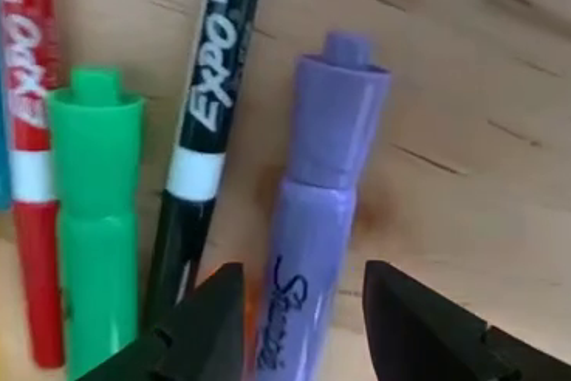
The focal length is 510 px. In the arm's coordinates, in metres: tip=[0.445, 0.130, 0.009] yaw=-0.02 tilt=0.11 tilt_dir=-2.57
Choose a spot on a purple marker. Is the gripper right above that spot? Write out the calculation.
Purple marker: at (297, 257)
Going straight down, the gripper lands at: (311, 280)
Gap right in the image ≈ -0.003 m
Gap up in the image ≈ 0.006 m
Image right, in the arm's axes = (cos(yaw), sin(yaw)) = (cos(-0.02), sin(-0.02)) = (1.000, -0.020)
Image up, in the arm's axes = (-sin(yaw), cos(yaw)) = (0.020, 1.000)
Move = gap right × image right + gap up × image up = -0.003 × (1.000, -0.020) + 0.006 × (0.020, 1.000) = (-0.003, 0.006) m
New position = tip + move = (0.445, 0.130) + (-0.003, 0.006) = (0.442, 0.136) m
Length of the move = √((-0.003)² + 0.006²) = 0.007 m
Lined up (within 0.02 m)? 0.007 < 0.02, so yes
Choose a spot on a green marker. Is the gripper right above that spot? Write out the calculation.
Green marker: at (99, 211)
Going straight down, the gripper lands at: (311, 280)
Gap right in the image ≈ -0.044 m
Gap up in the image ≈ 0.016 m
Image right, in the arm's axes = (cos(yaw), sin(yaw)) = (cos(-0.02), sin(-0.02)) = (1.000, -0.020)
Image up, in the arm's axes = (-sin(yaw), cos(yaw)) = (0.020, 1.000)
Move = gap right × image right + gap up × image up = -0.044 × (1.000, -0.020) + 0.016 × (0.020, 1.000) = (-0.044, 0.017) m
New position = tip + move = (0.445, 0.130) + (-0.044, 0.017) = (0.401, 0.147) m
Length of the move = √((-0.044)² + 0.017²) = 0.047 m
Lined up (within 0.02 m)? 0.047 ≥ 0.02, so no
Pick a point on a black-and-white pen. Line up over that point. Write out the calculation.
Black-and-white pen: at (206, 118)
Going straight down, the gripper lands at: (311, 280)
Gap right in the image ≈ -0.022 m
Gap up in the image ≈ 0.035 m
Image right, in the arm's axes = (cos(yaw), sin(yaw)) = (cos(-0.02), sin(-0.02)) = (1.000, -0.020)
Image up, in the arm's axes = (-sin(yaw), cos(yaw)) = (0.020, 1.000)
Move = gap right × image right + gap up × image up = -0.022 × (1.000, -0.020) + 0.035 × (0.020, 1.000) = (-0.021, 0.035) m
New position = tip + move = (0.445, 0.130) + (-0.021, 0.035) = (0.424, 0.165) m
Length of the move = √((-0.021)² + 0.035²) = 0.041 m
Lined up before moving (within 0.02 m)? 0.041 ≥ 0.02, so no
